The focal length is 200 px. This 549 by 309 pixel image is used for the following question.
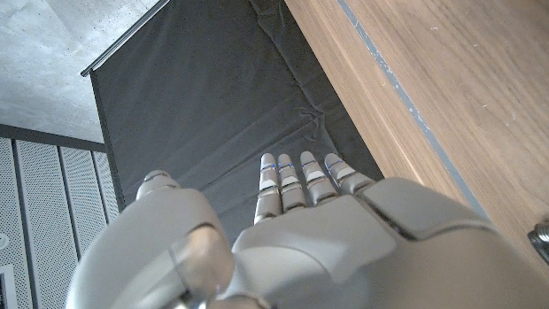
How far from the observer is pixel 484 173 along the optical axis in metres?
0.222

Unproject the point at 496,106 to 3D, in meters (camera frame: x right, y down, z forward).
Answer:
(0.192, -0.038, 0.179)

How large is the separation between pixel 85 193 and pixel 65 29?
2.944ft

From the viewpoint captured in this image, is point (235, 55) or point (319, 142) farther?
point (235, 55)

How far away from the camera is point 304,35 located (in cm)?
63.2

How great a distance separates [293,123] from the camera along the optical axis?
0.598 metres

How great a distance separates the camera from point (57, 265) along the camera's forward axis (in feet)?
3.145

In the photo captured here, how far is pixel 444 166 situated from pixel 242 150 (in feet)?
1.595

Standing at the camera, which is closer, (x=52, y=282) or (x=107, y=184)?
(x=52, y=282)

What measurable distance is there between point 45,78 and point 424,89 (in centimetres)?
147.3

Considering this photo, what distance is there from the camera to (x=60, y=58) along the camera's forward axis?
0.877m

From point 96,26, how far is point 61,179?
0.885m

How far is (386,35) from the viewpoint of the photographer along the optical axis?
271 mm

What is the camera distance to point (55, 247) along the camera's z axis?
0.983 meters

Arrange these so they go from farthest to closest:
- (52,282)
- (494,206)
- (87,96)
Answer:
(87,96) → (52,282) → (494,206)

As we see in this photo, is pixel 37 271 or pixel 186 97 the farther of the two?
pixel 37 271

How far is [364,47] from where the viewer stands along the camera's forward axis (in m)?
0.333

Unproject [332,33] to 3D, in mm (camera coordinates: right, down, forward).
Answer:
(121, -234, 424)

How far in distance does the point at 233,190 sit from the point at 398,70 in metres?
0.499

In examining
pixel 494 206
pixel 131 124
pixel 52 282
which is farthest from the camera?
pixel 52 282

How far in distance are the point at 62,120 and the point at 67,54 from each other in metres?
0.492

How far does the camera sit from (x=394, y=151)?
39.9cm

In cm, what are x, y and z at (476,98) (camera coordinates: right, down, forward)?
(18.8, -4.8, 19.2)
